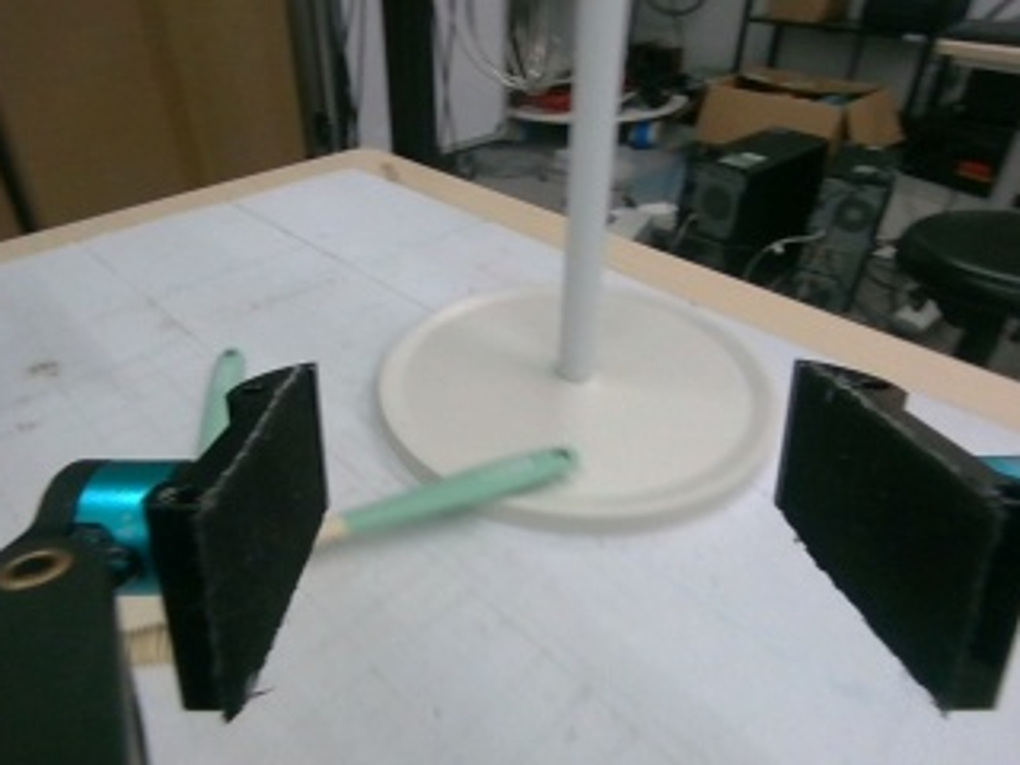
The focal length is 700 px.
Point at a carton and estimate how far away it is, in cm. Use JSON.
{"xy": [839, 109], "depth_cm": 223.1}
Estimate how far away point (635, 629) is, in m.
0.256
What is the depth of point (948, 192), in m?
2.456
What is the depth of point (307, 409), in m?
0.094
